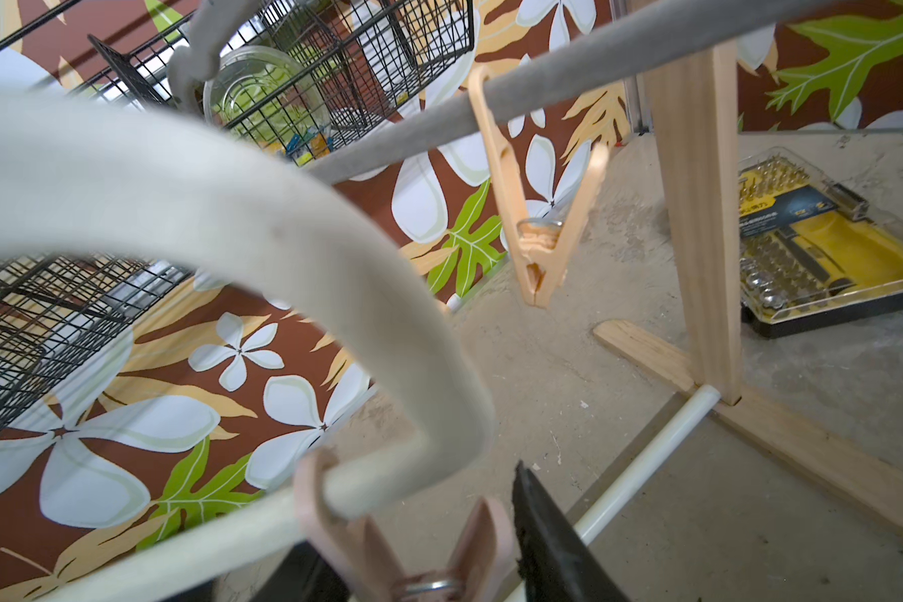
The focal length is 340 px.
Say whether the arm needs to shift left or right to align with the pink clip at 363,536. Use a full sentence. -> Relative to the gripper, the pink clip at 363,536 is on the left.
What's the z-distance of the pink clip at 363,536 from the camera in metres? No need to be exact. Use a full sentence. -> In this image, the depth of the pink clip at 363,536 is roughly 0.06 m.
